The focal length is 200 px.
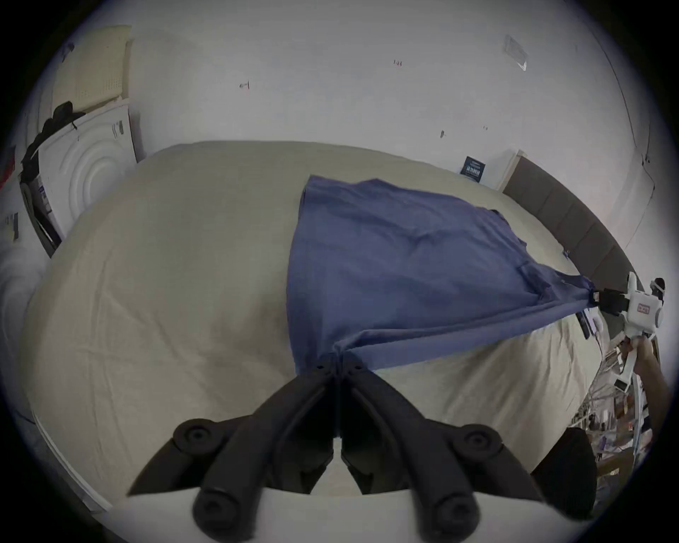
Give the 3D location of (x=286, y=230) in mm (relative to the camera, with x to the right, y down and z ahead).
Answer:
(-83, -66, 301)

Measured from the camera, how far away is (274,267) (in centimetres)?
24.8

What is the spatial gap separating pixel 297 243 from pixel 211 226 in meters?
0.157

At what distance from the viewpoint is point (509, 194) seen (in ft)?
3.012

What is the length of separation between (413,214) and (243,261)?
1.029 feet

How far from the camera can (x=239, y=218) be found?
304mm

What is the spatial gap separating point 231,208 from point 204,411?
0.320m

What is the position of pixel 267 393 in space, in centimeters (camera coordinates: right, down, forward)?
(-6.6, 11.0, 15.3)

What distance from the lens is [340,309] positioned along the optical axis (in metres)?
0.214

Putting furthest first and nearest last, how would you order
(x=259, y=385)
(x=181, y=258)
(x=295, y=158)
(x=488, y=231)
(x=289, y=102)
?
(x=289, y=102) → (x=295, y=158) → (x=488, y=231) → (x=181, y=258) → (x=259, y=385)

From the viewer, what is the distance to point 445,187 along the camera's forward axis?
63.1 cm

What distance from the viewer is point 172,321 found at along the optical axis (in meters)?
0.171

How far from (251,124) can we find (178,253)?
80.1 cm

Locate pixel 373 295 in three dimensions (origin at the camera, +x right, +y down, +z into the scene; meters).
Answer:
(0.040, 0.028, 0.236)

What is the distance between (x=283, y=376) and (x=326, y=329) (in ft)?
0.207

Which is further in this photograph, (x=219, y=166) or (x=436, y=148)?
(x=436, y=148)

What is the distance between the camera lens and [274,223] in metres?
0.308

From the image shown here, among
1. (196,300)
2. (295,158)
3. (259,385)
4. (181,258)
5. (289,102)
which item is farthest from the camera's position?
(289,102)

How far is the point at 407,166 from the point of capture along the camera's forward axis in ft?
2.376

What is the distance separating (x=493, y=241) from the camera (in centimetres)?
38.0

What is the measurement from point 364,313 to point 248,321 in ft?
0.417

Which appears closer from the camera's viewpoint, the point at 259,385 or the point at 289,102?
the point at 259,385
